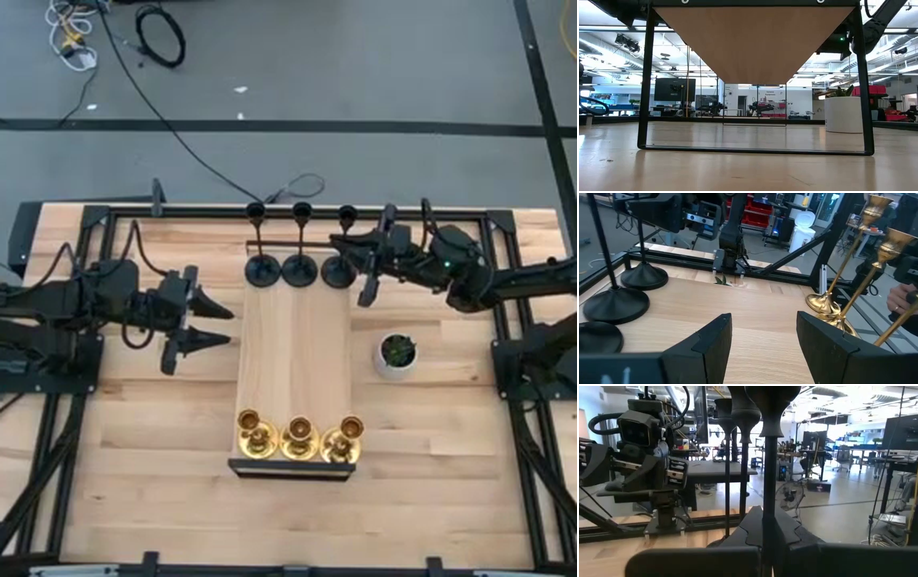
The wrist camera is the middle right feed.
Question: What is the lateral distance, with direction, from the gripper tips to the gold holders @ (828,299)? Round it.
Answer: right by 14 cm

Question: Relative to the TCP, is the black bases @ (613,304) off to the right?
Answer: no

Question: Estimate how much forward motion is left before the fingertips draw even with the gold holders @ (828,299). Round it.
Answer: 20 cm

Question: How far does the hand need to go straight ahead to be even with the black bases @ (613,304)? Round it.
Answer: 9 cm

